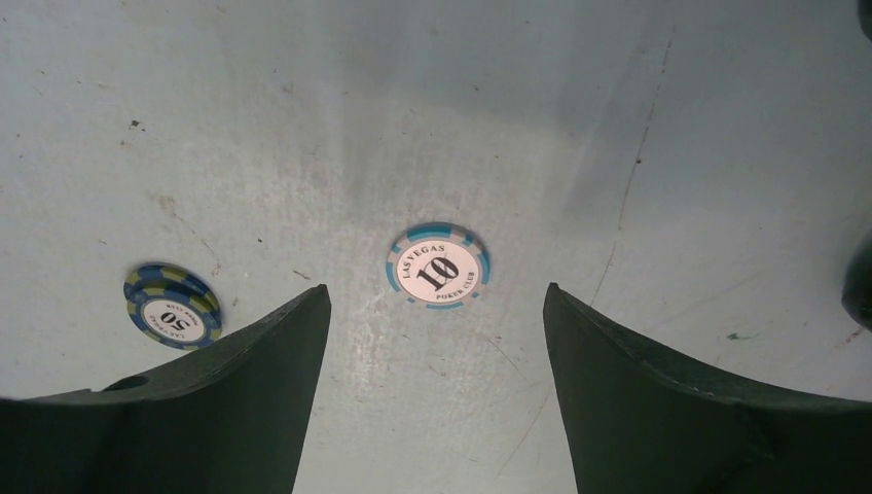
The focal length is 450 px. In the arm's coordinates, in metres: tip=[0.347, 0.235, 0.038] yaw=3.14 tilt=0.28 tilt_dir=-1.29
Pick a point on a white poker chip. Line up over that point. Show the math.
White poker chip: pixel (437, 267)
Spot straight below the gripper: (440, 253)
Gap right in the picture ≈ -0.001 m
Gap up in the picture ≈ -0.007 m
Picture right, in the arm's axes = (cos(yaw), sin(yaw)) = (cos(3.14), sin(3.14)) = (-1.000, 0.002)
Picture up, in the arm's axes = (-sin(yaw), cos(yaw)) = (-0.002, -1.000)
Move = gap right · picture right + gap up · picture up = -0.001 · (-1.000, 0.002) + (-0.007) · (-0.002, -1.000) = (0.001, 0.007) m
Goal = tip + move = (0.347, 0.235) + (0.001, 0.007) = (0.348, 0.242) m
Length of the move = √(0.001² + 0.007²) = 0.007 m
Lined up to begin with (within 0.02 m)? 0.007 < 0.02, so yes
